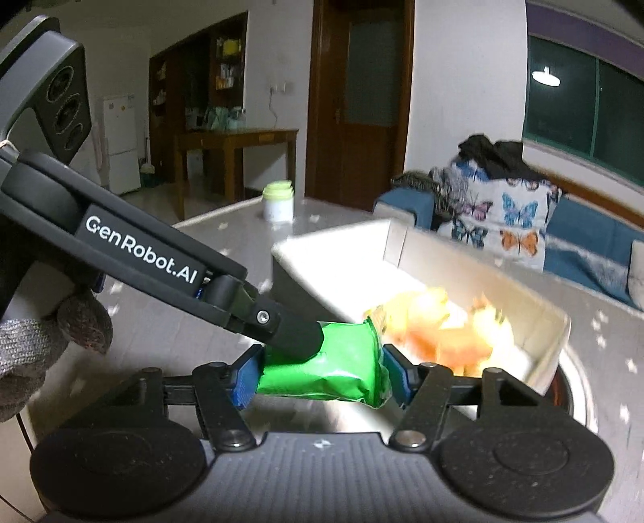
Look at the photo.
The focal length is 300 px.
- How far would I have to move to get from the green snack packet at pixel (328, 368) to the green lid at pixel (277, 189) in a straight line? Answer in centimeters. No need to be exact.
- 50 centimetres
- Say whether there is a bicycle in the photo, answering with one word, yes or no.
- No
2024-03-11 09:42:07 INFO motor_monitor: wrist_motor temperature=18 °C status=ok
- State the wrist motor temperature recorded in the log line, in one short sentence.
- The wrist motor temperature was 18 °C.
- the depth at the green snack packet at pixel (328, 368)? Answer in centimeters. No need to be exact.
- 12 centimetres
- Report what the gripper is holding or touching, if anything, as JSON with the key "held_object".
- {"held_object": "shiny green packet"}
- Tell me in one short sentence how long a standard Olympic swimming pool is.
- A standard Olympic swimming pool is 50 metres long.
- Give me the depth of the green lid at pixel (277, 189). Answer in centimeters. No need to be exact.
- 56 centimetres
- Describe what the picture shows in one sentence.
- A black gripper holds a shiny green packet in front of an open white box with yellow and orange items inside, in a room with a blue sofa and a wooden door.
